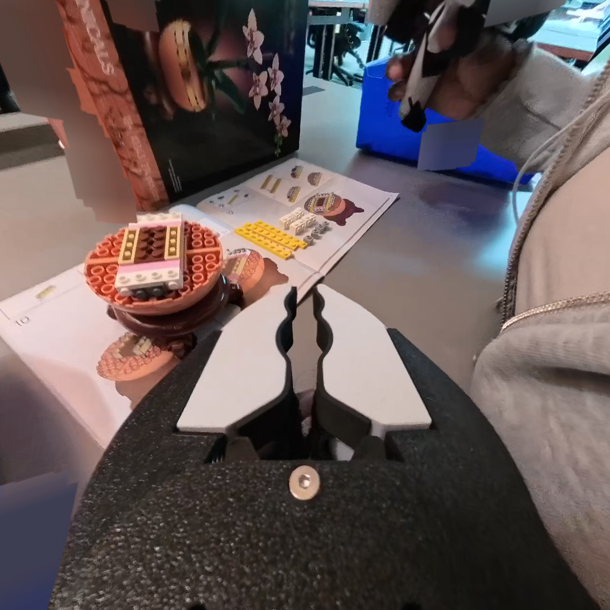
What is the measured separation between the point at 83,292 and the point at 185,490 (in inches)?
8.99

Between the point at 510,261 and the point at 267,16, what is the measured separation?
13.51 inches

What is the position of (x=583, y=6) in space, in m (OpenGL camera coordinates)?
(2.401, 2.580, -2.209)

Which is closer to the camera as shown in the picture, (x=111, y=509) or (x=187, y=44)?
(x=111, y=509)

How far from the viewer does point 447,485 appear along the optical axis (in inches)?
1.93

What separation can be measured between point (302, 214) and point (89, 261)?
0.677 ft

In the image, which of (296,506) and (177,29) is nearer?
(296,506)

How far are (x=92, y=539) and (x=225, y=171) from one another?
1.194ft

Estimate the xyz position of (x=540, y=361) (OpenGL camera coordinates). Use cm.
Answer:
(11.4, -2.7, -12.4)

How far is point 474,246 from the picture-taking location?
29.5 cm

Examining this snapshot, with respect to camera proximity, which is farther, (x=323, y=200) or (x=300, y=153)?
(x=300, y=153)

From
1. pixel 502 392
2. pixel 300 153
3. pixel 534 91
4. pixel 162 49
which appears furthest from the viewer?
pixel 300 153

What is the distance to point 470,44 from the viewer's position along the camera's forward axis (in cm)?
20.0

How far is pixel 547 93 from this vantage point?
0.237 meters

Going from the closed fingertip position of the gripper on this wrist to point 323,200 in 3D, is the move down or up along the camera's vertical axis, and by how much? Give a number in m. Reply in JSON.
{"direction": "up", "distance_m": 0.127}

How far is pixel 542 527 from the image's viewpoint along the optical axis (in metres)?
0.047

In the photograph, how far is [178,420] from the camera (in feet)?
0.214

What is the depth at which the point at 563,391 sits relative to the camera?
123 millimetres

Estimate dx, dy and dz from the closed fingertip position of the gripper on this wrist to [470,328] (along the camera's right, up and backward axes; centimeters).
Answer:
(14.1, -2.9, -7.5)

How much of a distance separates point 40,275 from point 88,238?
5.4 cm

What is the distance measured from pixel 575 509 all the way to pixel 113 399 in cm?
23.9

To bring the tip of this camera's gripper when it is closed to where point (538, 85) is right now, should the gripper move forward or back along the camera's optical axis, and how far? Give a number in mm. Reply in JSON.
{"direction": "forward", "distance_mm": 93}

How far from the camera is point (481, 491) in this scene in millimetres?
51

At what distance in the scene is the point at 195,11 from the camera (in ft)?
0.724

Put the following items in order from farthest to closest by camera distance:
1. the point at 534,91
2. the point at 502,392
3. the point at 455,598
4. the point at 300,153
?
the point at 300,153 > the point at 534,91 > the point at 502,392 > the point at 455,598

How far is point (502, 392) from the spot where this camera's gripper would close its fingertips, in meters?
0.132

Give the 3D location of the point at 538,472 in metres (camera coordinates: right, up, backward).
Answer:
(0.109, -0.078, -0.120)
